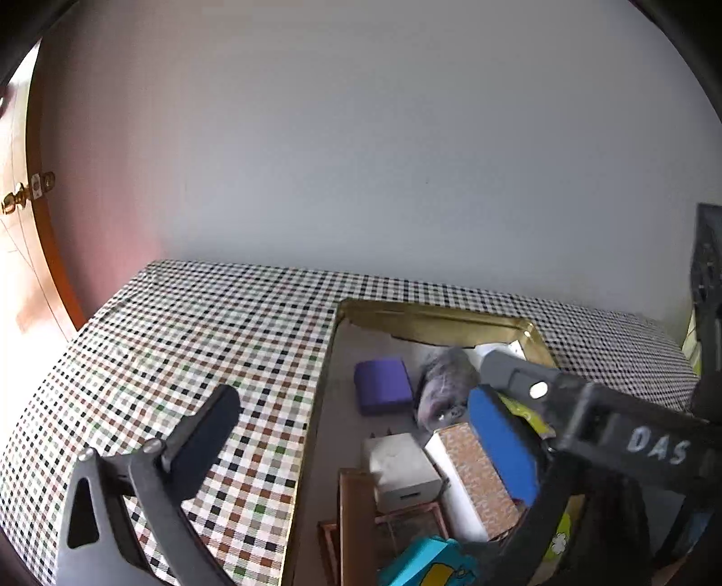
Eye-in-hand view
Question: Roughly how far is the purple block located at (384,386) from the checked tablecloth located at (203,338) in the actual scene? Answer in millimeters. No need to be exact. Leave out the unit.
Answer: 185

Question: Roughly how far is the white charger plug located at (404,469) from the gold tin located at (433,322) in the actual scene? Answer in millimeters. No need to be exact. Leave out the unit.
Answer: 147

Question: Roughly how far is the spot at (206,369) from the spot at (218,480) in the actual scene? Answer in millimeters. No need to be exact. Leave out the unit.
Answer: 107

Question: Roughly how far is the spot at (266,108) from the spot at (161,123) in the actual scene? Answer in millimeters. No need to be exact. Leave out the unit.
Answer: 187

